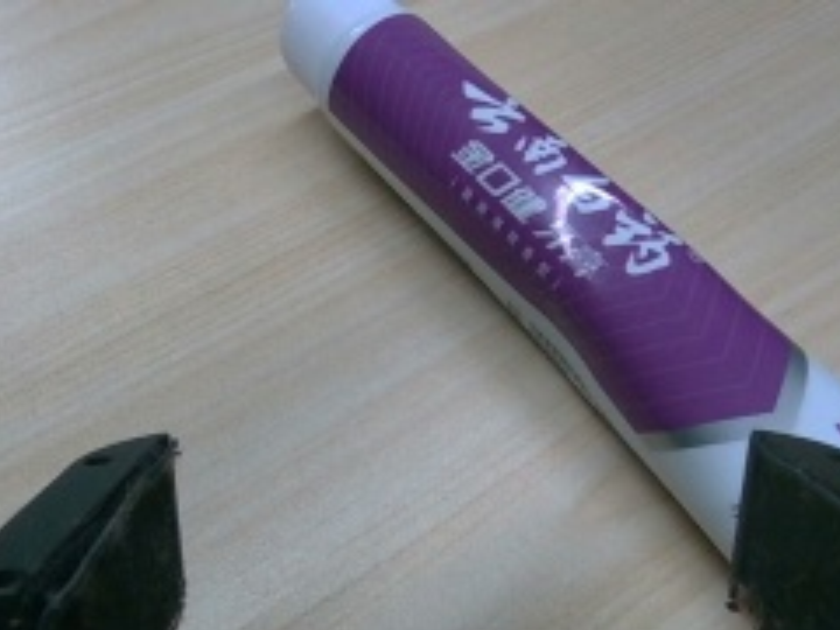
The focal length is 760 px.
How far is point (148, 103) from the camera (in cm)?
19.1
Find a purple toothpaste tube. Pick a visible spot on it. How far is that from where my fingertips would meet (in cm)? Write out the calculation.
Where the fingertips would meet: at (463, 470), depth ≈ 11.4 cm
Purple toothpaste tube: at (568, 246), depth ≈ 13.6 cm
Forward = object depth - fingertip depth = 13.6 - 11.4 = 2.2 cm
Right of the fingertips ≈ 2.1 cm
Down from the fingertips ≈ -3.8 cm
Total distance = sqrt(forward^2 + right^2 + down^2) = sqrt(2.2^2 + 2.1^2 + (-3.8)^2) = 4.9 cm
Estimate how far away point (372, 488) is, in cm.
14.0
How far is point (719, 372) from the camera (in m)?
0.127
